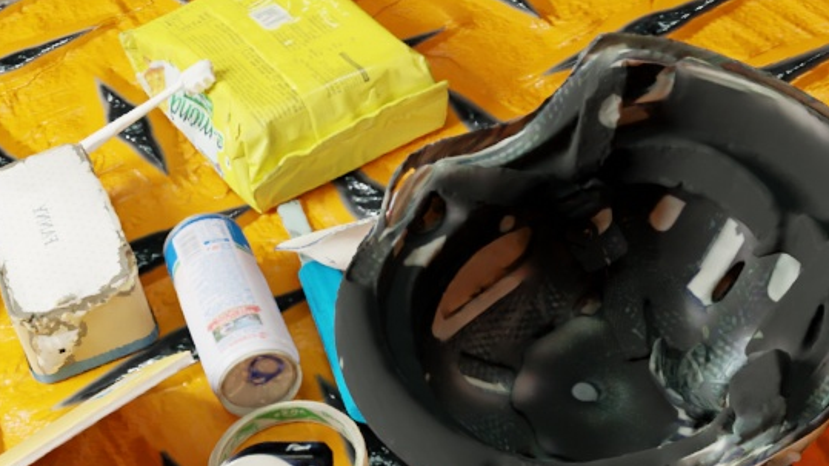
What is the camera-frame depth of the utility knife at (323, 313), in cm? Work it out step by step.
Edge pixels: (292, 201), (361, 421)
Actual size across the view ≈ 13.9 cm
Size in the image = √((361 − 292)² + (421 − 201)²) = 231 px
Focal length ≈ 1410 px
Distance from the camera = focal length × actual size ÷ size in the image = 1410 × 13.9 ÷ 231 = 84.8 cm
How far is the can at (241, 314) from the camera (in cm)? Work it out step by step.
Edge pixels: (192, 215), (268, 404)
Actual size across the view ≈ 12.0 cm
Size in the image = √((268 − 192)² + (404 − 215)²) = 204 px
Distance from the camera = focal length × actual size ÷ size in the image = 1410 × 12.0 ÷ 204 = 82.9 cm
